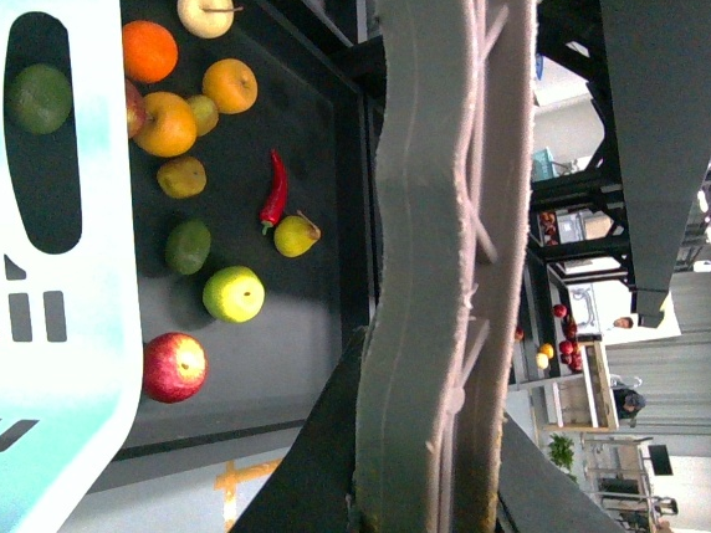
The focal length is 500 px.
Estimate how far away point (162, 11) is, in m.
0.70
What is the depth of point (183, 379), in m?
0.56
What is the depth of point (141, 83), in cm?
64.4
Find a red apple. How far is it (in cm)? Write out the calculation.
Location: (174, 359)
Edge pixels: (175, 332), (175, 401)
Span in pixels = 401 - 332 = 69 px
Real span ≈ 7.8 cm
Depth = focal length · real span / span in pixels = 500 · 7.8 / 69 = 56.5 cm
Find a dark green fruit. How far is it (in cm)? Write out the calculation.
Location: (189, 241)
Edge pixels: (175, 271), (200, 221)
Span in pixels = √((200 - 175)² + (271 - 221)²) = 56 px
Real span ≈ 7.1 cm
Depth = focal length · real span / span in pixels = 500 · 7.1 / 56 = 63.4 cm
